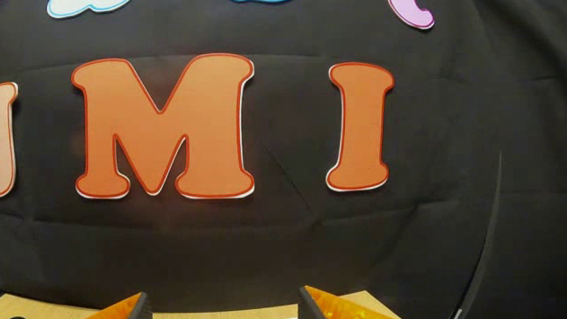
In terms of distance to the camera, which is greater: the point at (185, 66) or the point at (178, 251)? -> The point at (178, 251).
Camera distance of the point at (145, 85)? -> 47.8 centimetres.
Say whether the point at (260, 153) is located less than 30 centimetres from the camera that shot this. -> No.
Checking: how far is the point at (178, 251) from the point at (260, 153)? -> 29.9 centimetres.
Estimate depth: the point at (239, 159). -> 53.8 centimetres.
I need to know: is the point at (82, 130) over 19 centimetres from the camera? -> Yes.
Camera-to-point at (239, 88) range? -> 51.8 centimetres.
